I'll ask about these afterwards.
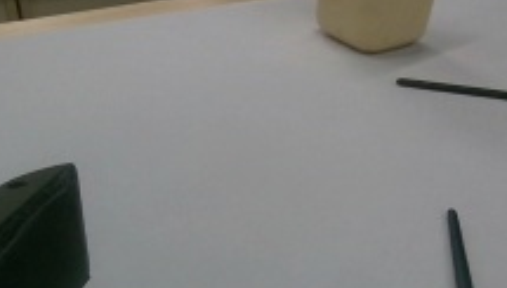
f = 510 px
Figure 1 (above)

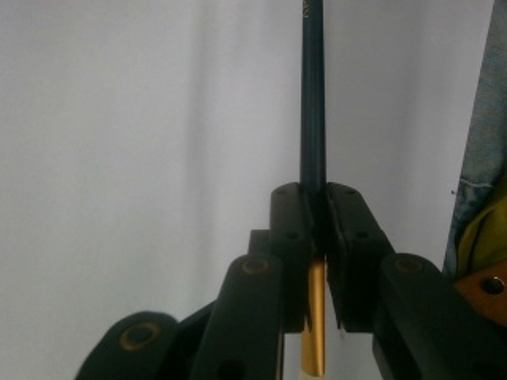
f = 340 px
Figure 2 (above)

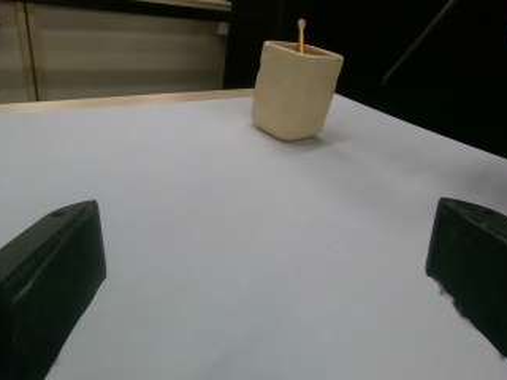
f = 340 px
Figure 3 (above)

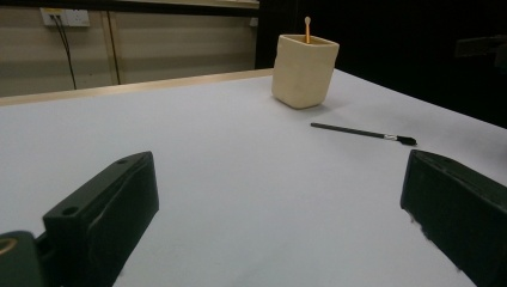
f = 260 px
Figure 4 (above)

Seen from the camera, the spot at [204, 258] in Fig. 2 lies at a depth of 6.4 inches.
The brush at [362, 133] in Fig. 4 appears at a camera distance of 15.7 inches.
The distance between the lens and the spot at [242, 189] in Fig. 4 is 10.4 inches.
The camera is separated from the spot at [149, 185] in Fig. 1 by 10.7 inches.
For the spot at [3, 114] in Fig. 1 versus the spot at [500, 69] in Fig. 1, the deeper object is the spot at [500, 69] in Fig. 1.
